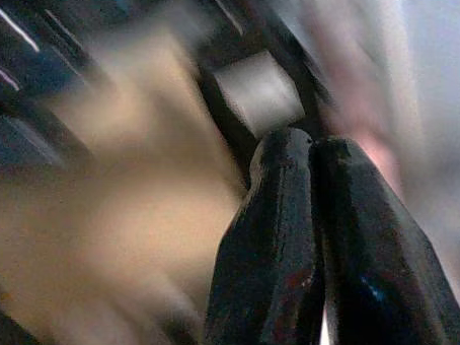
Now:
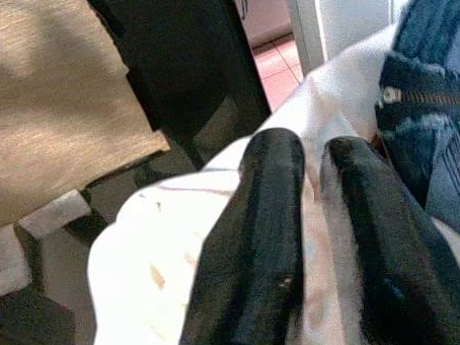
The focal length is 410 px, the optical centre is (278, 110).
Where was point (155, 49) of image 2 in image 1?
hidden
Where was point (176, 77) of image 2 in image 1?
hidden
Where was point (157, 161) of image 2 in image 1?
hidden
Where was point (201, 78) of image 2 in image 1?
hidden
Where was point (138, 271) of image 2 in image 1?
out of view
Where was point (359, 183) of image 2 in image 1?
on the gripper
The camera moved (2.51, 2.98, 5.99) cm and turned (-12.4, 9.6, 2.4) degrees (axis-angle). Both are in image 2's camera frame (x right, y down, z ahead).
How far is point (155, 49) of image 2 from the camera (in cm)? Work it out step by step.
Same point in image 1: hidden, so can't triangulate
Depth ≈ 43.6 cm
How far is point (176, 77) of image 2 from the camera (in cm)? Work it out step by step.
Same point in image 1: hidden, so can't triangulate
Depth ≈ 47.1 cm
